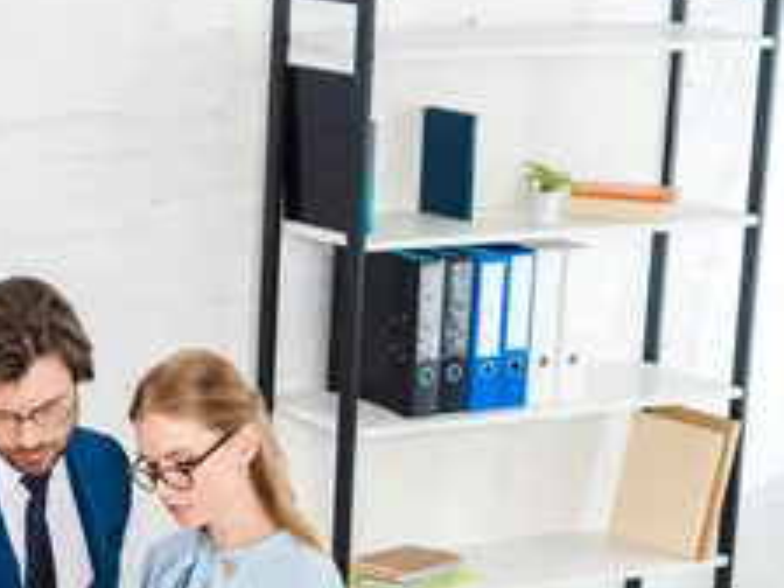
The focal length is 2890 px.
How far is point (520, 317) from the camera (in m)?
6.027
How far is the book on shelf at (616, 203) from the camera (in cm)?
618.4
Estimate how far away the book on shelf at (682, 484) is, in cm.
645.7
